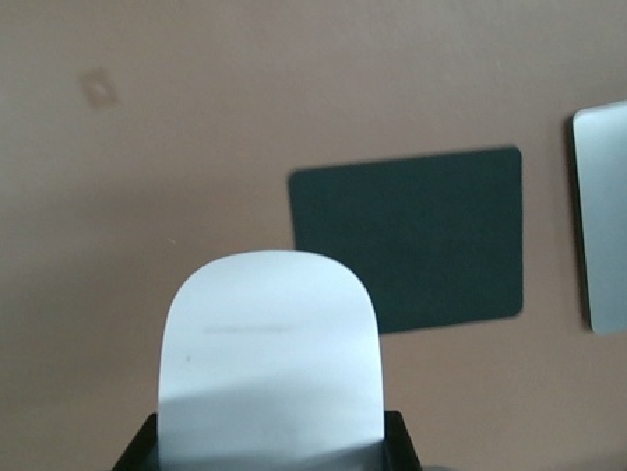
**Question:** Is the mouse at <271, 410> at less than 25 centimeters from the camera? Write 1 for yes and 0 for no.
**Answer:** 1

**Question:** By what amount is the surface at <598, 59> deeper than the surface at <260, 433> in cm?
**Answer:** 32.3 centimeters

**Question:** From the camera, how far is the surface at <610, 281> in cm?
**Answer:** 50.7 centimeters

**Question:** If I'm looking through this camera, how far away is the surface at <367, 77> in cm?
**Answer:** 44.9 centimeters

